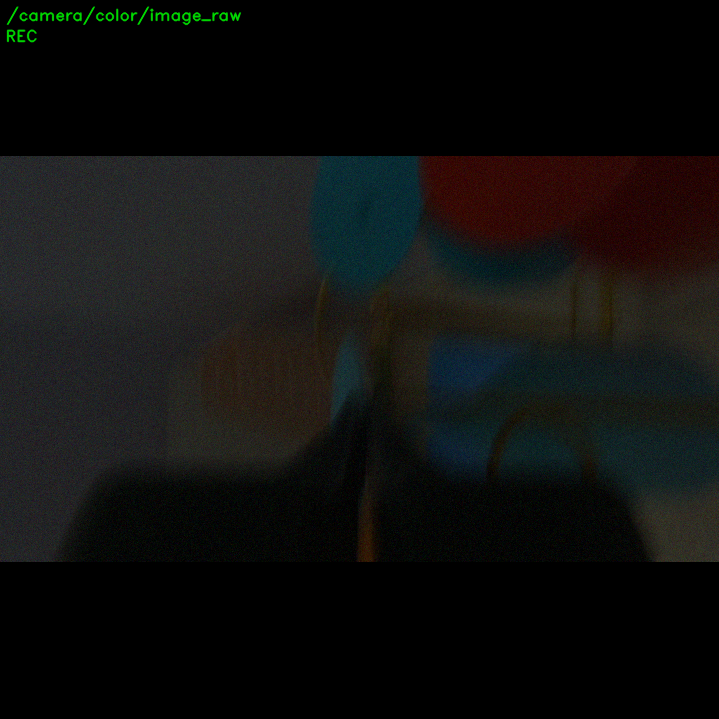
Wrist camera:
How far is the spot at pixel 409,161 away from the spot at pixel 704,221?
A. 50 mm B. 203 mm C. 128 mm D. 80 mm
C
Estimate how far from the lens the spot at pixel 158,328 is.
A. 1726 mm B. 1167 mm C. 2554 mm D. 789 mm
D
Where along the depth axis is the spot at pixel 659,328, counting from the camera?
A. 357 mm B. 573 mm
A
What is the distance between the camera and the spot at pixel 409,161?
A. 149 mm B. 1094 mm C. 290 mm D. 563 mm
A
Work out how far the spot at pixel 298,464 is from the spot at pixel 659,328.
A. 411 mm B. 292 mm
A
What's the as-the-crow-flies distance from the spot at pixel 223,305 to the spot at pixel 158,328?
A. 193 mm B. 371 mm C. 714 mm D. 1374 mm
A
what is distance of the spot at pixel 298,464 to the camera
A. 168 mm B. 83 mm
B
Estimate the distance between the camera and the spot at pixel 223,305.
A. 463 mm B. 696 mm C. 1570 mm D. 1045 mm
B
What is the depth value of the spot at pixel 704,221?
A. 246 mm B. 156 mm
B
